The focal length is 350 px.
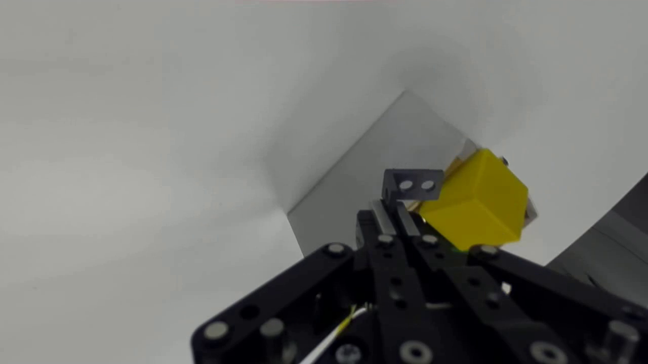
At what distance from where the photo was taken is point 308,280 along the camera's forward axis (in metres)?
0.10

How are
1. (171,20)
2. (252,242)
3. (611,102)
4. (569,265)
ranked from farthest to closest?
(569,265) → (611,102) → (252,242) → (171,20)

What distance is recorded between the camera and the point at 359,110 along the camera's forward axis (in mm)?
315

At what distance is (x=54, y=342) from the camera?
1.173 ft

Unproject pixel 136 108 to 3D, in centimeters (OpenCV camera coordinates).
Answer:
(-12.8, -5.1, 24.3)

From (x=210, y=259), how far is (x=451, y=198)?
249mm

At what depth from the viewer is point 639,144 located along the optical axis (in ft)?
1.85

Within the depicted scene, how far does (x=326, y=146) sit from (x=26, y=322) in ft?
1.08

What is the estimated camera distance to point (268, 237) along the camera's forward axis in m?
0.38

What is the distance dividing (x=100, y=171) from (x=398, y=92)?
10.04 inches

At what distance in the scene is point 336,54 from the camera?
0.894 ft

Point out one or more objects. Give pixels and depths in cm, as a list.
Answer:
- grey angled bracket (415, 184): 16.2 cm
- yellow block (478, 205): 22.3 cm

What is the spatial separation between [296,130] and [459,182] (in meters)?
0.14

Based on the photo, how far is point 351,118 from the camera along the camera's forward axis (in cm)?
31.6

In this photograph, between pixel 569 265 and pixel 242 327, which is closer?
pixel 242 327

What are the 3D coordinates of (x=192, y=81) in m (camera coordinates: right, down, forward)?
(-0.090, -0.071, 0.245)

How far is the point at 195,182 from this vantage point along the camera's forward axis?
0.30m

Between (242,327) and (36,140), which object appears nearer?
(242,327)
